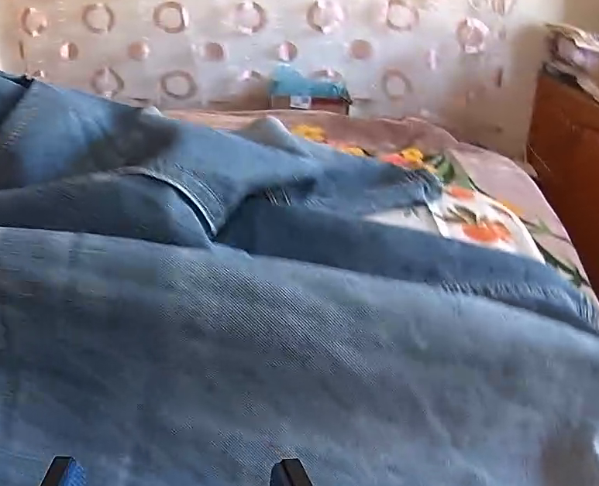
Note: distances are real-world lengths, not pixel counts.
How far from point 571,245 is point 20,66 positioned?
2.180m

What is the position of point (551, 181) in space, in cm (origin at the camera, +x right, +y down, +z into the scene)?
(101.6, -29.3, 173.2)

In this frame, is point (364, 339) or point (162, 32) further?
point (162, 32)

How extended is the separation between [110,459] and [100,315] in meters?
0.048

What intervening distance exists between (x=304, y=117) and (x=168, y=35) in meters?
0.891

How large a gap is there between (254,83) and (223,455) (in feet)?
6.395

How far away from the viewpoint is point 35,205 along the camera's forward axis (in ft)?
0.562

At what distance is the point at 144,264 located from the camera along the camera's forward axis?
15.6cm

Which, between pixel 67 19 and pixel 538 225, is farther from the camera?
pixel 67 19

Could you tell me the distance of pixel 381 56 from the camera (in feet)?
6.082

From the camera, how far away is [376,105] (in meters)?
1.943

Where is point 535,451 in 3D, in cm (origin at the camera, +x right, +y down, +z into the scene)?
(10.0, 7.5, 16.5)

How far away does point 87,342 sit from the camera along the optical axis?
145 mm

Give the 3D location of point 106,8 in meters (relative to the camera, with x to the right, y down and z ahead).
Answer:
(-0.719, -1.030, 1.744)

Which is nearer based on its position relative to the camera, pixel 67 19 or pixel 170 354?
pixel 170 354

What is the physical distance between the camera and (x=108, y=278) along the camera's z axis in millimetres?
150

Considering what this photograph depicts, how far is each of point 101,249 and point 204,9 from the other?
6.234ft

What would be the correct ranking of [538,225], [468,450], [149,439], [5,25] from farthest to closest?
[5,25] > [538,225] > [468,450] > [149,439]

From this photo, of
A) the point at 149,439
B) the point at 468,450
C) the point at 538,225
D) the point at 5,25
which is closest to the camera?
the point at 149,439

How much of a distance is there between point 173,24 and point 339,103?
731mm

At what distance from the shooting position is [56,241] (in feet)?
0.499

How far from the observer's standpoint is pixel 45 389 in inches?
5.38

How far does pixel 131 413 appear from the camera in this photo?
0.461ft
